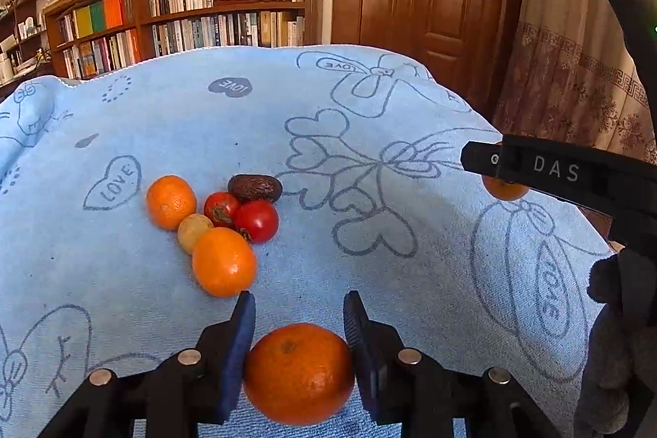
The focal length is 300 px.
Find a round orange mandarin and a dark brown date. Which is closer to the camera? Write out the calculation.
Round orange mandarin: at (299, 373), depth ≈ 8.5 cm
Dark brown date: at (255, 187), depth ≈ 20.8 cm
Compare the depths: 8.5 < 20.8
Closer: round orange mandarin
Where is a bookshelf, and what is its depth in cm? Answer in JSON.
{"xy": [202, 10], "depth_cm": 101.8}
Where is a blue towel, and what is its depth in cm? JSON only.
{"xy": [424, 306], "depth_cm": 17.1}
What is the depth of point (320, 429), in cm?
11.9
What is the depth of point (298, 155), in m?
0.278
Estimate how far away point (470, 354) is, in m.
0.145
